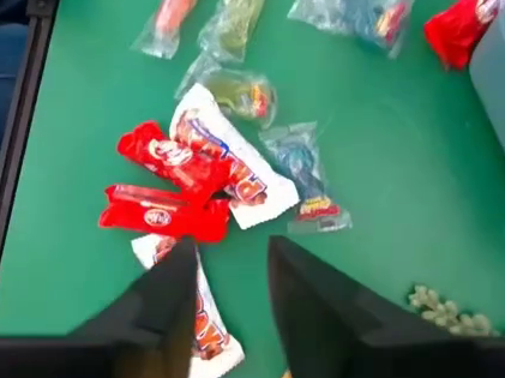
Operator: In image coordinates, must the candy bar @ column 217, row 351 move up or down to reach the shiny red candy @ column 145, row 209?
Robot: Up.
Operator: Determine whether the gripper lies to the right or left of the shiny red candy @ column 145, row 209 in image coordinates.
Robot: Right.
